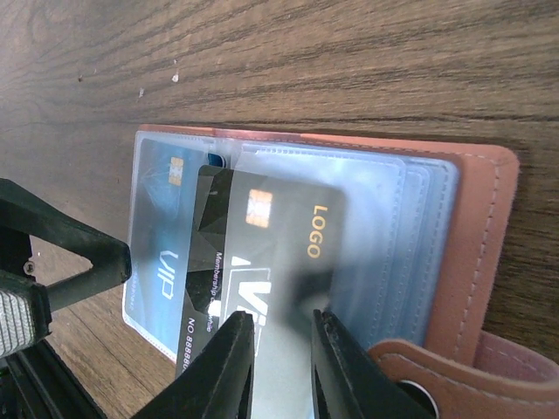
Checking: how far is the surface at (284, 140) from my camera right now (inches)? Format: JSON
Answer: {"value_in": 4.5}
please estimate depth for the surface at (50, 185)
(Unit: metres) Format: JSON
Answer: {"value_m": 0.283}
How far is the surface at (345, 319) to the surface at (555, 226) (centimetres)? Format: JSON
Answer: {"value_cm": 5.1}
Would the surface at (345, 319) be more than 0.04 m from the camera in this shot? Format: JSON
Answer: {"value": true}
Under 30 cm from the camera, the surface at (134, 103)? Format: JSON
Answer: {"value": true}
